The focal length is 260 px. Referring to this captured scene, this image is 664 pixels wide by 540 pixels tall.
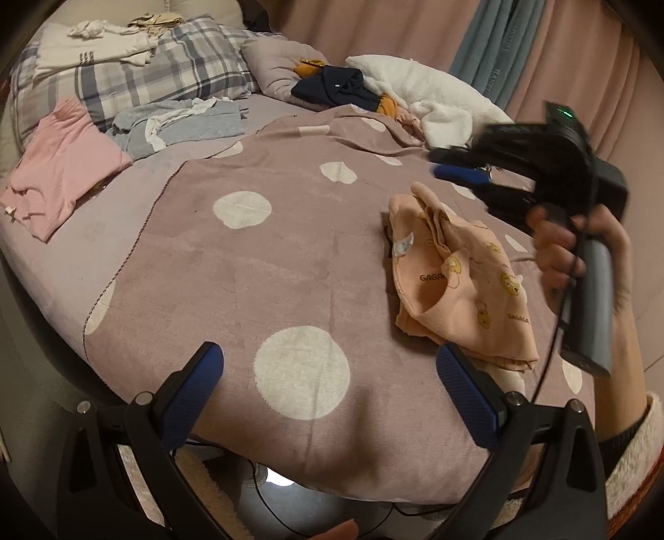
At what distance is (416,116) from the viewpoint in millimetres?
593

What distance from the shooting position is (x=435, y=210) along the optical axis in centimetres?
24.3

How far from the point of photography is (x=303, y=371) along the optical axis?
0.164 meters

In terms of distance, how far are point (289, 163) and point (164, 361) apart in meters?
0.315

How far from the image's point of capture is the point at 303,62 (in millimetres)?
616

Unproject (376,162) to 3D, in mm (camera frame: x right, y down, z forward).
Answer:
(86, -217, 467)

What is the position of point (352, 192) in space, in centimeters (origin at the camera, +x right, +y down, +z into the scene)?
(2.8, -11.1, 34.8)

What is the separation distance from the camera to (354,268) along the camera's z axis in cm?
24.5

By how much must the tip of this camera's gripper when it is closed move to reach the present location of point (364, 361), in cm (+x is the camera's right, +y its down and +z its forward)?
(2.4, 3.2, 5.1)

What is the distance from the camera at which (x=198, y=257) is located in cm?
20.0

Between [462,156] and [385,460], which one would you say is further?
[462,156]

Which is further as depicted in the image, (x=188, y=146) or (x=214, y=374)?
(x=188, y=146)

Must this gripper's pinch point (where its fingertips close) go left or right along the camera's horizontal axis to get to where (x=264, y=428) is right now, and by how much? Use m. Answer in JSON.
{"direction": "left", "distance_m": 0.044}

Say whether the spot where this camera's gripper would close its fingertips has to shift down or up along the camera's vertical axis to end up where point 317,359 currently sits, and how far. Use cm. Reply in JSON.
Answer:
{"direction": "down", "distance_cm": 2.7}

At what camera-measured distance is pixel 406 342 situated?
203 millimetres

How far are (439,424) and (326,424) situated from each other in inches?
3.52

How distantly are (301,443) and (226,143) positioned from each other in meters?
0.434

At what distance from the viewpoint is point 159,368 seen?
0.136 metres

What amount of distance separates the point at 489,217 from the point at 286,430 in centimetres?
54.8

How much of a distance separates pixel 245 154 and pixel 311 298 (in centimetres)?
27.4

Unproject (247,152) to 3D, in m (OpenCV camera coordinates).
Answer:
(-0.134, -0.187, 0.352)

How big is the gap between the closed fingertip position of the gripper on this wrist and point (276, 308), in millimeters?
75

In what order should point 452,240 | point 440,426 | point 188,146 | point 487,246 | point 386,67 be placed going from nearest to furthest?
point 440,426
point 452,240
point 487,246
point 188,146
point 386,67

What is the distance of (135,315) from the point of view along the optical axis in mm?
149

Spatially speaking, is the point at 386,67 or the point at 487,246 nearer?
the point at 487,246

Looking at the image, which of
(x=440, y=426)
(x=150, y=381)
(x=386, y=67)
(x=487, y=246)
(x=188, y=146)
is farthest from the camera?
(x=386, y=67)

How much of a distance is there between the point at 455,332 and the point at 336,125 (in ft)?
1.565
